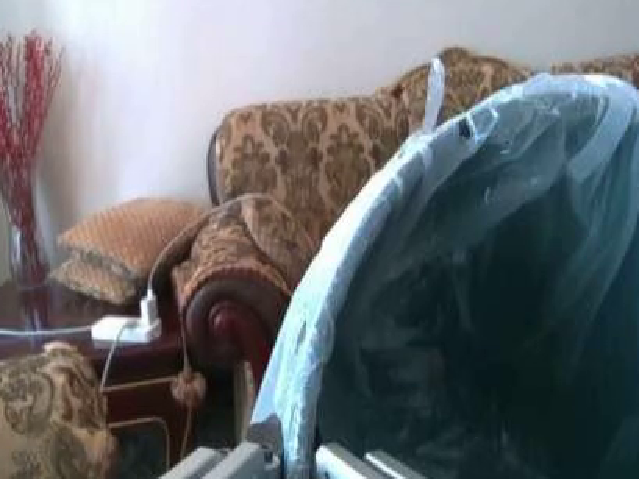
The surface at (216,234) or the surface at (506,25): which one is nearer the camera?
The surface at (216,234) is the nearer one.
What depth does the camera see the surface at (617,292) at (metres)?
The surface at (617,292) sits about 0.26 metres away.
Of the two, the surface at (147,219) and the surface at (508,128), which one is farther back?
I think the surface at (147,219).
